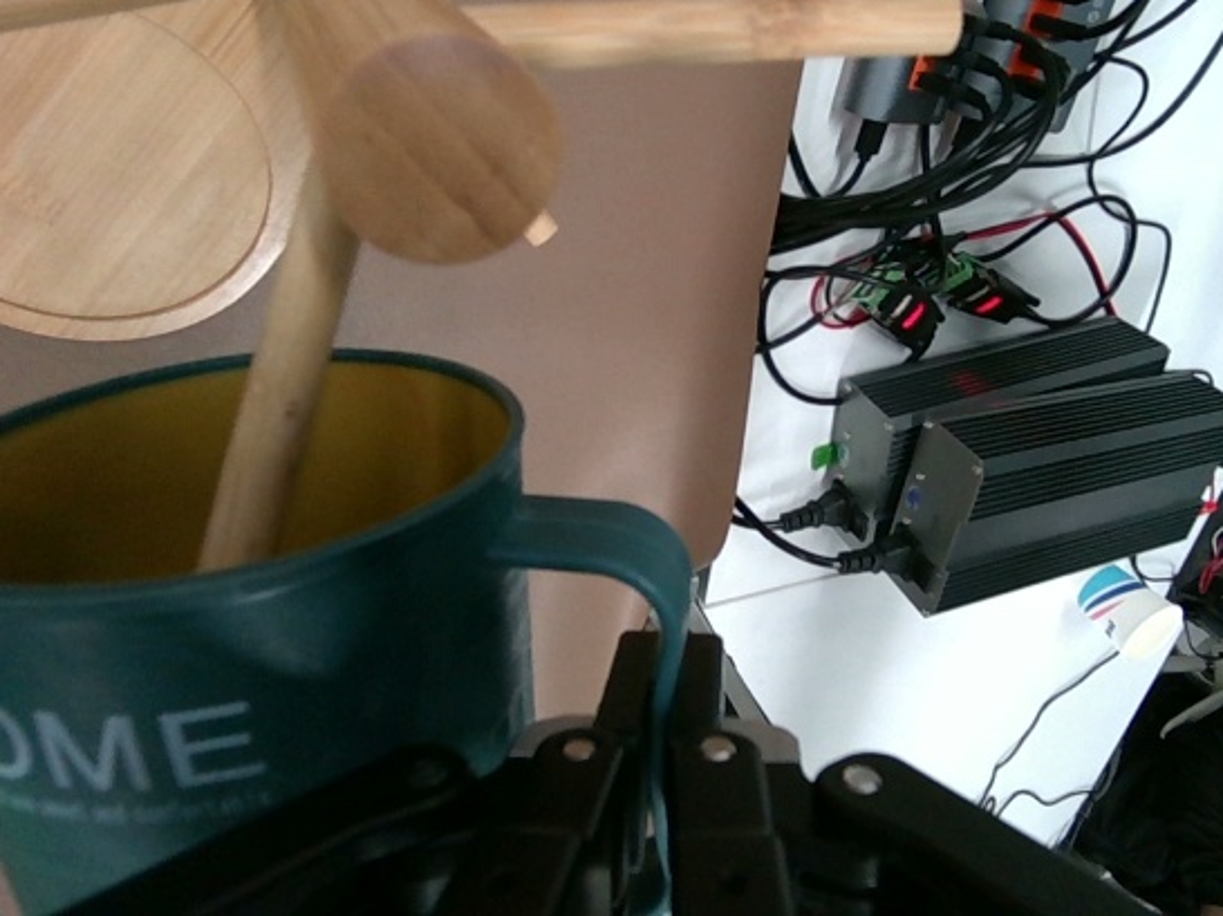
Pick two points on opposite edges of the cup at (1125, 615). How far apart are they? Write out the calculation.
Real size ~ 5.8 cm
Opposite edges: (1110, 638), (1146, 586)
Apparent size = sqrt((1146 - 1110)**2 + (638 - 586)**2) = 63 px
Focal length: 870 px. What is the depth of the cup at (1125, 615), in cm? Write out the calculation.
Distance = focal length * real size / apparent size = 870 * 5.8 / 63 = 80.1 cm
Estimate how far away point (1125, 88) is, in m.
0.542
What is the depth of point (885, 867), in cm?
10.2
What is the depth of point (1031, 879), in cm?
9.3
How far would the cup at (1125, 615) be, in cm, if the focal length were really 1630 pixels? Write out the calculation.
Distance = focal length * real size / apparent size = 1630 * 5.8 / 63 = 150.1 cm
